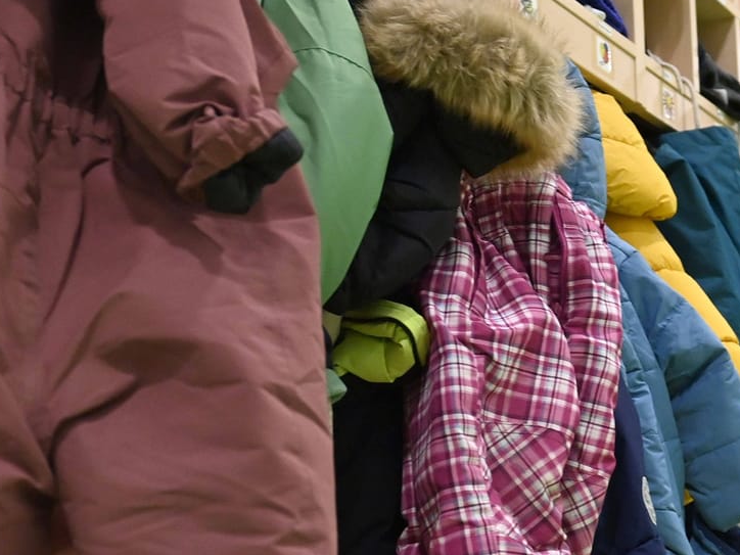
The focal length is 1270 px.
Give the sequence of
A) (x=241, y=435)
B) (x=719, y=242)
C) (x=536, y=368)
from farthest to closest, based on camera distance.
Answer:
(x=719, y=242)
(x=536, y=368)
(x=241, y=435)

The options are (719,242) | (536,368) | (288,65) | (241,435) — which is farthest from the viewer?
(719,242)

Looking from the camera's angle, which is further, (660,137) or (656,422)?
(660,137)

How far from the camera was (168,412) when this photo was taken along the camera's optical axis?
99 centimetres

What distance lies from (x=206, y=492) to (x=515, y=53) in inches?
27.7

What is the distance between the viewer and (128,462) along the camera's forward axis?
0.97 m

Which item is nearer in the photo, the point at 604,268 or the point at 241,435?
the point at 241,435

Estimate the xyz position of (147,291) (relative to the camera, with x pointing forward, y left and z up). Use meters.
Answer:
(1.03, 0.17, -0.01)

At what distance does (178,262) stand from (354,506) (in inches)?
19.7

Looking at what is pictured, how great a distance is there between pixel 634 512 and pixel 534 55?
565 millimetres

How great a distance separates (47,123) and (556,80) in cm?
63

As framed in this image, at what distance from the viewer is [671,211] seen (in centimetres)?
212

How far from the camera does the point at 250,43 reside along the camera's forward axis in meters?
1.13

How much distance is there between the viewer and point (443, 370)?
1414 millimetres

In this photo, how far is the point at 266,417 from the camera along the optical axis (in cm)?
99

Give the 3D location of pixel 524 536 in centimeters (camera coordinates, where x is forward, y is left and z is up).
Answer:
(138, -17, -29)

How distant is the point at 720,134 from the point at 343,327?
4.06 feet

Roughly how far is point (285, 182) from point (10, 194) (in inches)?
8.8

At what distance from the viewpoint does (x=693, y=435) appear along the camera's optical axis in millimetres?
1800

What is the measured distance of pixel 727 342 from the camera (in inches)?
80.7

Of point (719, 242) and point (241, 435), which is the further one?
point (719, 242)

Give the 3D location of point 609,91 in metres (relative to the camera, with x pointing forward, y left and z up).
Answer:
(2.25, -0.43, 0.33)

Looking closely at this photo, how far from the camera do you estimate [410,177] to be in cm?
144
